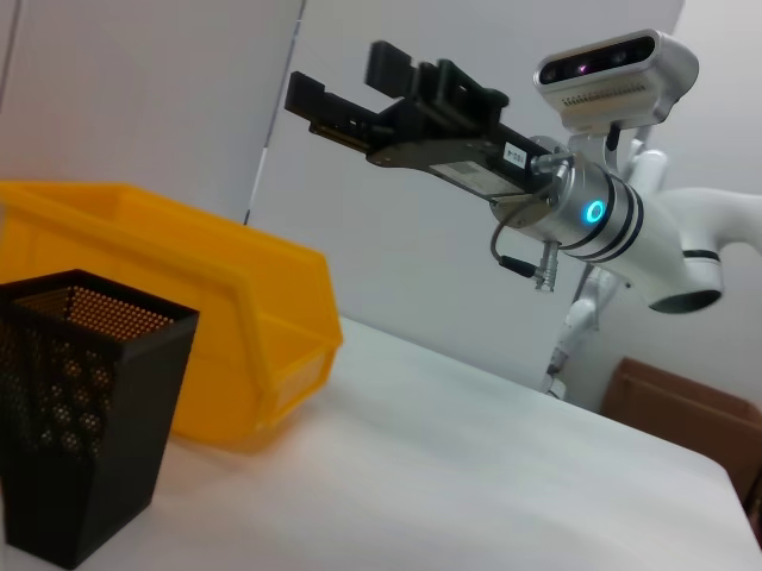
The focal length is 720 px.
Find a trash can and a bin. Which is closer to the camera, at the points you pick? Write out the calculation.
Trash can: pixel (97, 350), depth ≈ 30.1 cm
Bin: pixel (242, 308), depth ≈ 42.9 cm
Comparison: 30.1 < 42.9
Answer: trash can
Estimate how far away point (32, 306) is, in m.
0.349
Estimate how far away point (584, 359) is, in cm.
289.9
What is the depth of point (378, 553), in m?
0.404
